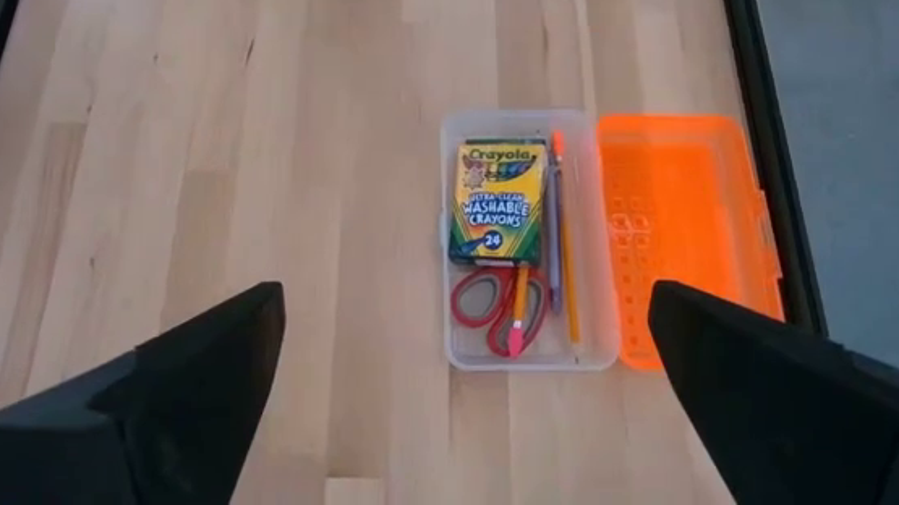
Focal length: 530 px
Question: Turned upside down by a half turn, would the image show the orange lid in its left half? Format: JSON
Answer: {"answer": "yes"}

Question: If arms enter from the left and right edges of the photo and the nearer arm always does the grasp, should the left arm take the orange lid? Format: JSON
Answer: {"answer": "no"}

